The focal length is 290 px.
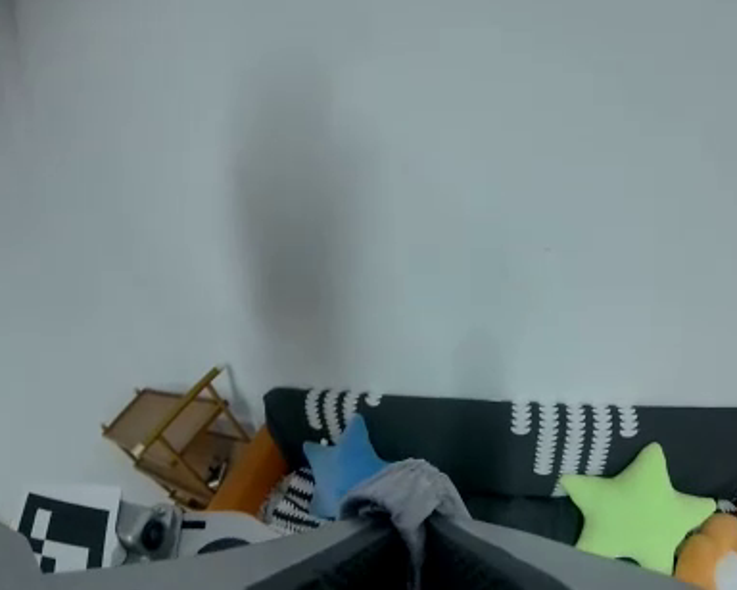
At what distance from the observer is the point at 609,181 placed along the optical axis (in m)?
0.37

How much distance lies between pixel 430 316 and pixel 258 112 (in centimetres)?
54.0

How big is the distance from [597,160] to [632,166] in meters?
0.06

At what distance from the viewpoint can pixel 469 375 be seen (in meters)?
0.64

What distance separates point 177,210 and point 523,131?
2.685 ft

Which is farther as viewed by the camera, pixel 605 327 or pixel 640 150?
pixel 605 327

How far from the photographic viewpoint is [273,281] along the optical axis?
0.74 m

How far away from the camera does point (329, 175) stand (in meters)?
0.56

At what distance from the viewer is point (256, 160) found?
0.60 metres

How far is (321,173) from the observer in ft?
1.86

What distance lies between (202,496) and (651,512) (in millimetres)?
1308

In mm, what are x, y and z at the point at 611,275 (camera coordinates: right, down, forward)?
(423, -57, 423)

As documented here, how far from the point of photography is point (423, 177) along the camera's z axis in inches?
19.62

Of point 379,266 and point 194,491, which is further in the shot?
point 194,491

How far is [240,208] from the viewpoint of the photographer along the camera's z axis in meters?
0.68

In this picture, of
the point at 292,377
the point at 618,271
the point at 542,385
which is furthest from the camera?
the point at 292,377

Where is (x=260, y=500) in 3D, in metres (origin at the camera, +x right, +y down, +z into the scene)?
(-0.387, 0.653, 0.799)

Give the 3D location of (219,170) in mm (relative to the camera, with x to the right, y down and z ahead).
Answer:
(-336, -291, 647)

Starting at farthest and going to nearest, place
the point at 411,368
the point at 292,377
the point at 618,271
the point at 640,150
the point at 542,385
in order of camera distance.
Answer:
the point at 292,377 > the point at 411,368 > the point at 542,385 > the point at 618,271 > the point at 640,150

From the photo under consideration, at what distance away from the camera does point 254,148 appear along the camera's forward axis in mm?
592

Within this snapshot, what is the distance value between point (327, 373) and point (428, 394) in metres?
0.30

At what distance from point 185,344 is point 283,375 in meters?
0.48
